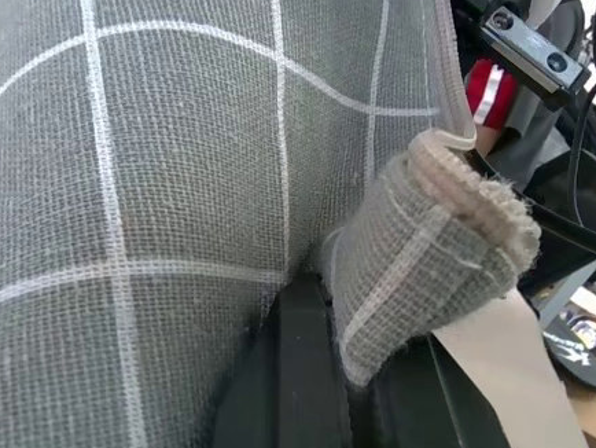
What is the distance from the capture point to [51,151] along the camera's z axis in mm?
77

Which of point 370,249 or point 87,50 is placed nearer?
point 370,249

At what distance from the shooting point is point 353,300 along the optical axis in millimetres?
65

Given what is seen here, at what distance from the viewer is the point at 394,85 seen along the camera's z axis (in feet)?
0.398

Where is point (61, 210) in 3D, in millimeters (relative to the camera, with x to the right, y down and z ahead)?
(-32, -2, 73)

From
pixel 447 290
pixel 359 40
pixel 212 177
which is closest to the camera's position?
pixel 447 290

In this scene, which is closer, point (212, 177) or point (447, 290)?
point (447, 290)

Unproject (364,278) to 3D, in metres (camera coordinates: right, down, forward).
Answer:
(0.008, 0.006, 0.064)

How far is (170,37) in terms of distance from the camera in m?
0.091

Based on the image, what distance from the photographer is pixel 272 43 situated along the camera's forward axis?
4.00 inches

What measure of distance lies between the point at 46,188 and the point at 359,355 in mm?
48

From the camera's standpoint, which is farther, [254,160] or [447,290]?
[254,160]

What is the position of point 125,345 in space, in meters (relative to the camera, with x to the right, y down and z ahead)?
(-0.022, 0.015, 0.068)

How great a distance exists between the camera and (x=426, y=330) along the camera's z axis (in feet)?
0.212

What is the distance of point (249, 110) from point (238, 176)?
0.043 ft

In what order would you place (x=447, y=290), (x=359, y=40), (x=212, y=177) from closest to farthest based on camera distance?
1. (x=447, y=290)
2. (x=212, y=177)
3. (x=359, y=40)

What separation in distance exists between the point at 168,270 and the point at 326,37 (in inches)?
2.46

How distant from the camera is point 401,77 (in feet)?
0.404

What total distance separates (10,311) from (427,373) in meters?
0.052

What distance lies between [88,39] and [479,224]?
6.7 cm

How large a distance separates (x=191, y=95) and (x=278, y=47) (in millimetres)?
24

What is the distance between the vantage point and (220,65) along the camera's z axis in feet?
0.304

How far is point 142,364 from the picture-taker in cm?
6.8
